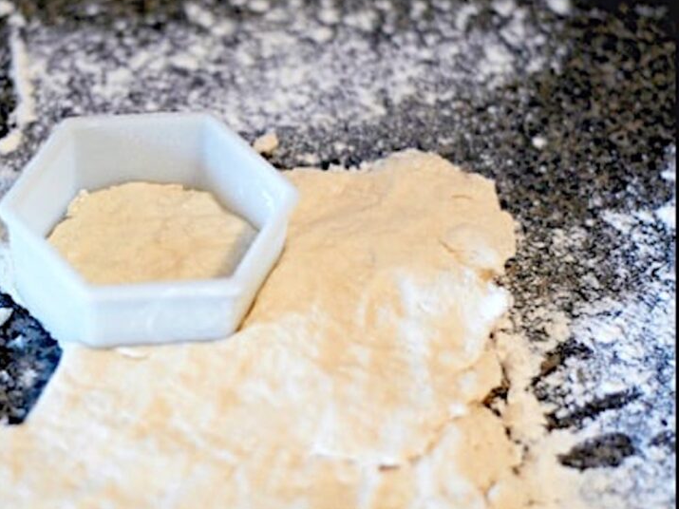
**Question:** Is the breadth of the white hexagonal cookie cutter smaller than 7 inches? Answer yes or no.
**Answer:** yes

**Question:** Find the distance between the white hexagonal cookie cutter at pixel x=145, y=162 and the rolled out dough at pixel x=199, y=414.
**Answer:** 3.3 inches

**Question:** Tell me the distance from the viewpoint to the rolled out dough at pixel x=199, y=414.
**Answer:** 20.1 inches

